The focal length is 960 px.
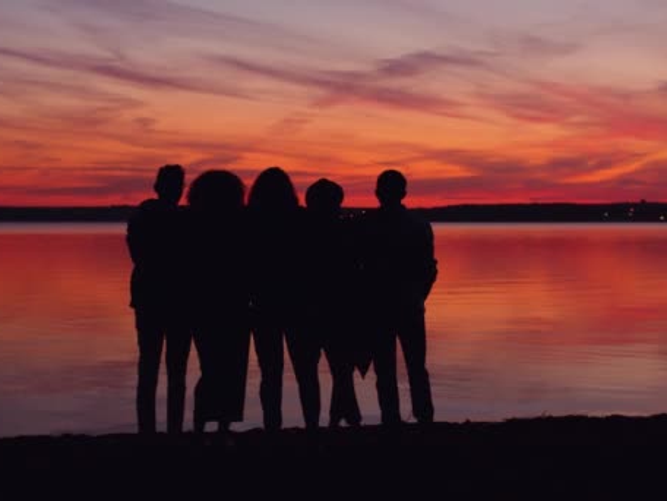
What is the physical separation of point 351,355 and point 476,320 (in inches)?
672

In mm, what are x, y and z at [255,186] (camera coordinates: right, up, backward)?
(-620, 504, -7630)

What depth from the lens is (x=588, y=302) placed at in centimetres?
3040

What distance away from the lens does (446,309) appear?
90.0 ft

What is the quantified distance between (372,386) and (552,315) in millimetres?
12494

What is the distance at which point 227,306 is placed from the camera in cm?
765

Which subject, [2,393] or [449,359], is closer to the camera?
[2,393]

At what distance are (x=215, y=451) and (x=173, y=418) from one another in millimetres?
1534

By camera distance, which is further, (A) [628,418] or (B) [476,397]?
(B) [476,397]

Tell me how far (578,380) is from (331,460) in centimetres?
1097

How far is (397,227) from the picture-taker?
8.20 m

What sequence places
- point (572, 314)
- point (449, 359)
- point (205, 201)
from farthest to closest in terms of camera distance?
point (572, 314)
point (449, 359)
point (205, 201)

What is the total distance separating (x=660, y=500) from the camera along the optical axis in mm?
5853

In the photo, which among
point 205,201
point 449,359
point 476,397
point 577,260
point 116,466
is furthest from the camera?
point 577,260

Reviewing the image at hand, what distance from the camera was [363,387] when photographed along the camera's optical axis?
1508 centimetres

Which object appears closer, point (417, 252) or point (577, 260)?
point (417, 252)

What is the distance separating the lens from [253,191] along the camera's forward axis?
300 inches

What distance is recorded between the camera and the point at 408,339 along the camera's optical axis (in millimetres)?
8349

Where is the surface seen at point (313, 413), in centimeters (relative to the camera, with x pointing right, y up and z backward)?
(-16, -136, -802)

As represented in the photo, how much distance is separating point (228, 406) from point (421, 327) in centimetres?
180

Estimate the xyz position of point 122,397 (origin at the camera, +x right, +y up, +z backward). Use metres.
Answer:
(-3.27, -2.27, -14.83)

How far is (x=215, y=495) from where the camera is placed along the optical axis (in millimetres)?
5823

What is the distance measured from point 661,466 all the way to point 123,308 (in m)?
22.9
